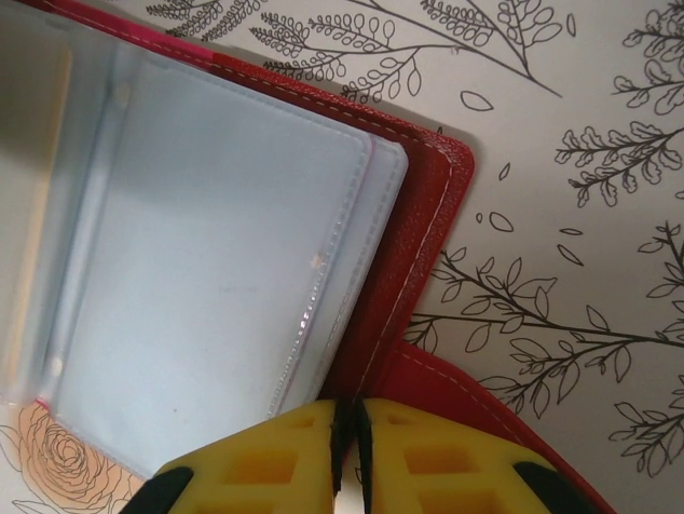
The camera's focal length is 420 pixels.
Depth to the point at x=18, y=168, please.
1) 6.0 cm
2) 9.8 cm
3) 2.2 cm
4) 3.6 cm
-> 2
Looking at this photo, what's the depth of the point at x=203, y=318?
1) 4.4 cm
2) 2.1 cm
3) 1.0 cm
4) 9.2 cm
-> 4
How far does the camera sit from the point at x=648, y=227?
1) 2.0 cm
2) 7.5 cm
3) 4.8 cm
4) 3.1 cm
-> 2
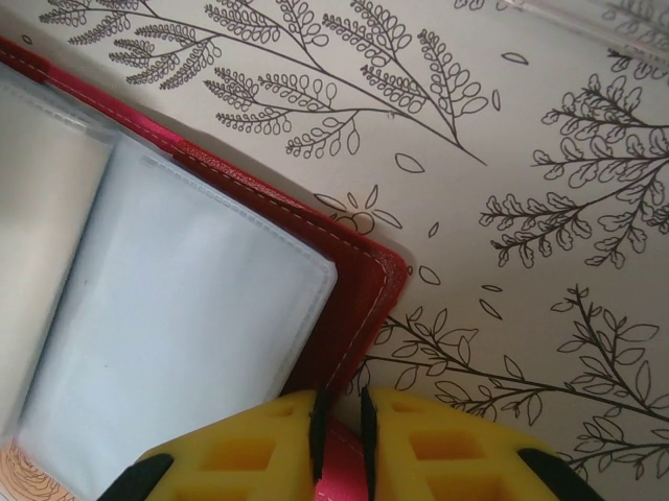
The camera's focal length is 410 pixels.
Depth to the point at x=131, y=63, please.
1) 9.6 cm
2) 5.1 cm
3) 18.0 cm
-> 1
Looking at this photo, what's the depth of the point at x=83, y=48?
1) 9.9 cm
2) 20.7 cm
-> 1
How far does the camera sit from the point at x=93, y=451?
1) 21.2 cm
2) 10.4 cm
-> 2
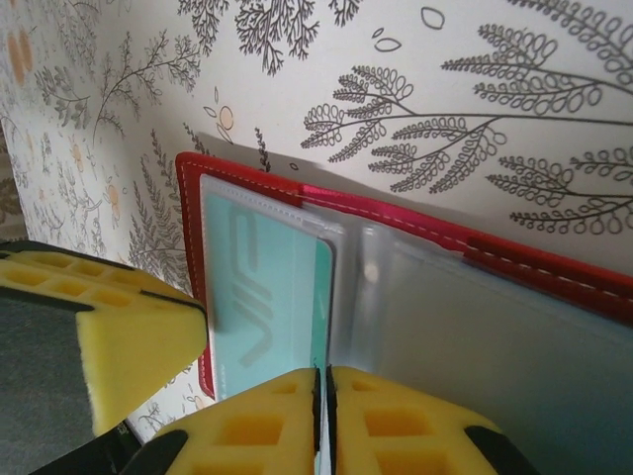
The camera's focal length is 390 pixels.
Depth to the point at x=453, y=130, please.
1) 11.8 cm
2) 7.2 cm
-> 2
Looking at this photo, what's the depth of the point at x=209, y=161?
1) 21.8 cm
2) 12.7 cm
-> 2
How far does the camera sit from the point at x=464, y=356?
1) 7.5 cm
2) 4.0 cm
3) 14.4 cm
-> 1
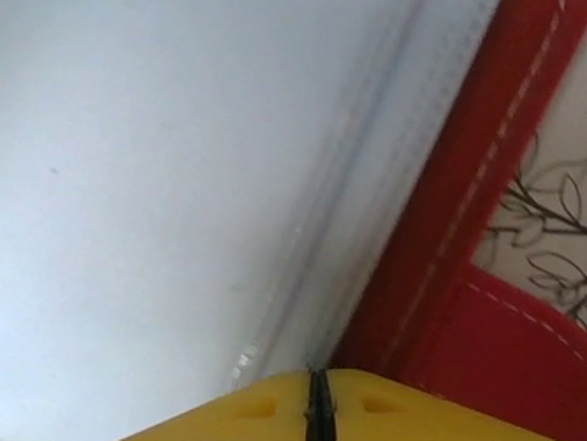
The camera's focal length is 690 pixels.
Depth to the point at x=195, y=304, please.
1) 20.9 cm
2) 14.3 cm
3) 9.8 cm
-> 3
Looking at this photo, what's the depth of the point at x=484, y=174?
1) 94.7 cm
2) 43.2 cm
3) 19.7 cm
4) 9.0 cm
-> 4
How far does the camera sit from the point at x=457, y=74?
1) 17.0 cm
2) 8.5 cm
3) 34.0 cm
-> 2
